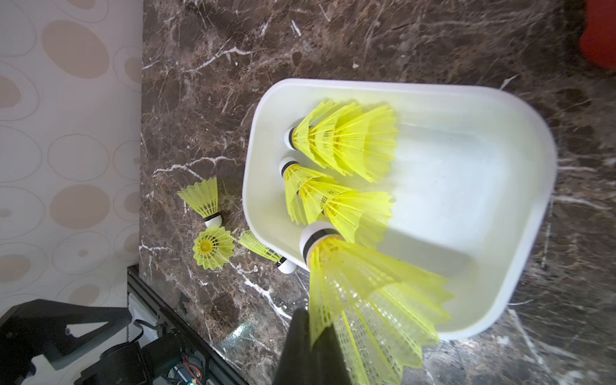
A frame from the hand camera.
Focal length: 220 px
Operator: Of the two, the surface at (502,25) and the surface at (150,266), which one is farther back?
Robot: surface at (150,266)
Operator: What's the depth of the surface at (417,123) in this frame? I need it in centimeters. Number only.
Robot: 20.9
Operator: Taking depth into account, what's the distance between the surface at (108,176) and the surface at (150,266)? I need it in centimeters. Number only.
Robot: 24.5
Operator: For the surface at (435,23) and the surface at (108,176), whose distance to the camera is larger?
Robot: surface at (108,176)
Operator: Is the surface at (553,305) less than 36 cm out from the lens?
Robot: Yes.
Operator: In the actual world, the surface at (435,23) is how far from the surface at (119,176)? I need it in centimeters. Number only.
Robot: 75.1
Operator: What is the distance between the surface at (553,305) and the surface at (502,25), measured point to point? I need it in centimeters. Number only.
Robot: 20.9
Operator: What depth does the camera see the surface at (119,176) at? I need it in centimeters. Number only.
Robot: 60.8
